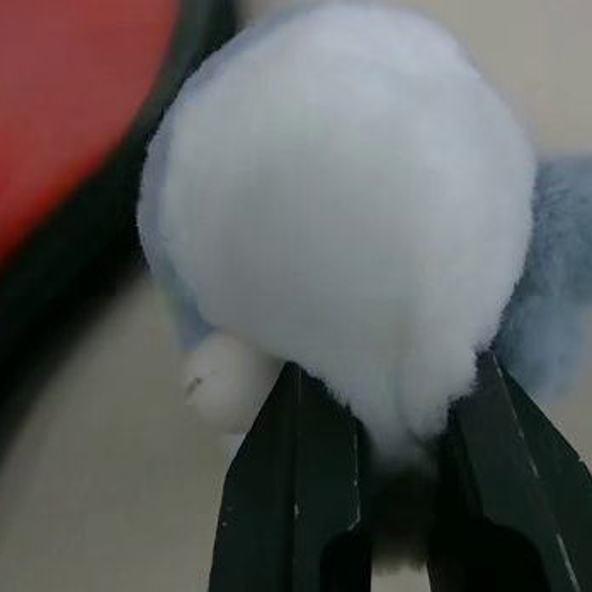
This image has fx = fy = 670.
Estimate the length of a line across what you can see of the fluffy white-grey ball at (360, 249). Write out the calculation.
Physical span ≈ 6.1 cm
Endpoints: (169, 109), (554, 393)
Apparent span = √((554 − 169)² + (393 − 109)²) = 478 px
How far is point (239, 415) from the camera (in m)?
0.08
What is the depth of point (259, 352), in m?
0.08
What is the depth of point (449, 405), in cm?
6.7
